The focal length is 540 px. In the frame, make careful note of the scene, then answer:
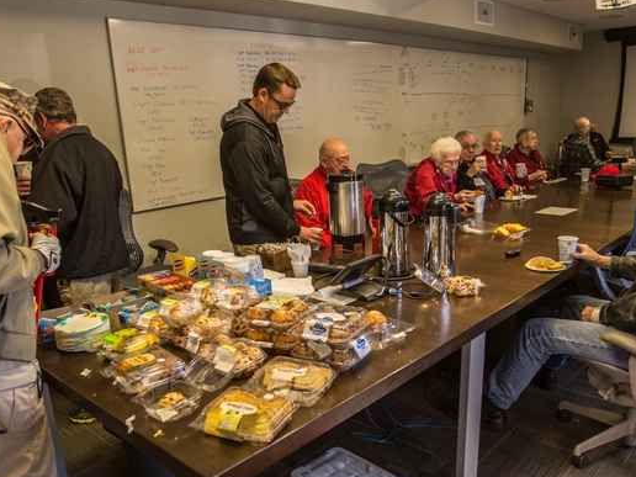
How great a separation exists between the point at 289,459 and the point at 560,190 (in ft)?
11.7

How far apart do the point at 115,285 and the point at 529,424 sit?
2.21 metres

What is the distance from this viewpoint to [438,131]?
646 centimetres

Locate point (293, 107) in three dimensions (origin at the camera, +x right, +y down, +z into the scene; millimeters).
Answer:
(-195, -1076, 4640)

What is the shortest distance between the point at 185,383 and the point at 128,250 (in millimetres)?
1755

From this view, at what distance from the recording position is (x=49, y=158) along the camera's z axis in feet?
8.03

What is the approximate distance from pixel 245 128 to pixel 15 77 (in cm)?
155

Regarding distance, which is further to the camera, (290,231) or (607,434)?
(290,231)

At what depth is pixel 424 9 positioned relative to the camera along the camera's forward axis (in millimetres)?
4996

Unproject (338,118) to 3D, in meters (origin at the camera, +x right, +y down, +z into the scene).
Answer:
(0.20, -1.09, 5.10)

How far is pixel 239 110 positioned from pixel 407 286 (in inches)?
50.3

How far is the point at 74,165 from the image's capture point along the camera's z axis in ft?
8.08

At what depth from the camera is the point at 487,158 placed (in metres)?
4.85

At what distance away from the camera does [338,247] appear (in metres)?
2.45

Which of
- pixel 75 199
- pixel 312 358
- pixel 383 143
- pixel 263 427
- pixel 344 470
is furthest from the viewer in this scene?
pixel 383 143

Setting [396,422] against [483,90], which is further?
[483,90]

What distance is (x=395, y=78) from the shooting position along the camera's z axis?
5.72 m

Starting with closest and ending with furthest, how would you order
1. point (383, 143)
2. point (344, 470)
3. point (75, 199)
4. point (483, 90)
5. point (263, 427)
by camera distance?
point (263, 427)
point (344, 470)
point (75, 199)
point (383, 143)
point (483, 90)

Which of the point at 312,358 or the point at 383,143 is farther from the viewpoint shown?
the point at 383,143

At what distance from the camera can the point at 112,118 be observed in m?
3.60

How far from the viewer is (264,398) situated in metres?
1.19

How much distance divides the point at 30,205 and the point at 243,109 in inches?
50.2

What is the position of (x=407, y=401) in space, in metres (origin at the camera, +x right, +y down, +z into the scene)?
(0.47, 0.86, 2.73)
